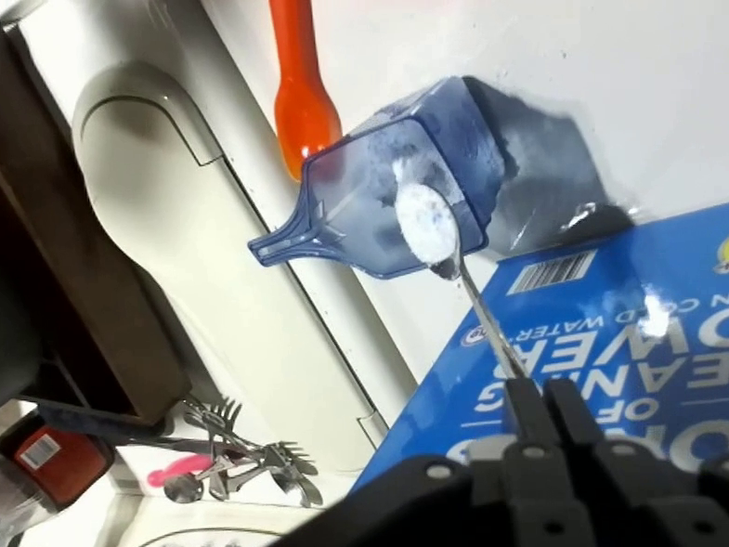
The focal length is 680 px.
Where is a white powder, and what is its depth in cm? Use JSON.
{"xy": [427, 221], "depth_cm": 27.1}
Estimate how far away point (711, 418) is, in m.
0.187
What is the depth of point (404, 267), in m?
0.308
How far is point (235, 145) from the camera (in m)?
0.396
